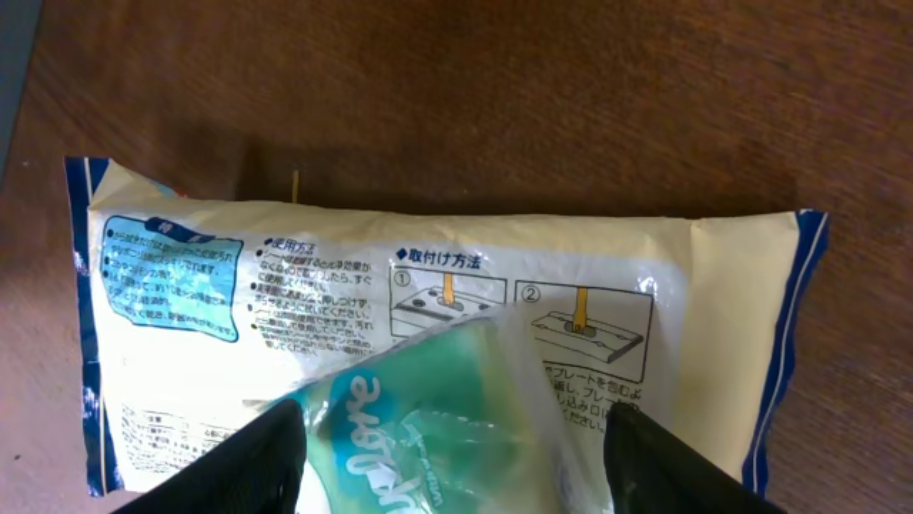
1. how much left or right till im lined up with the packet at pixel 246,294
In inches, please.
2.3 inches left
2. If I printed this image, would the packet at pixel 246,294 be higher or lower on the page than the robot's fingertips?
higher
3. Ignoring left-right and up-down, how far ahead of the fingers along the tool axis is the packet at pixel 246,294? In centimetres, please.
4.4 centimetres
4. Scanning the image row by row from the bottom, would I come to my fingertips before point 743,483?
no
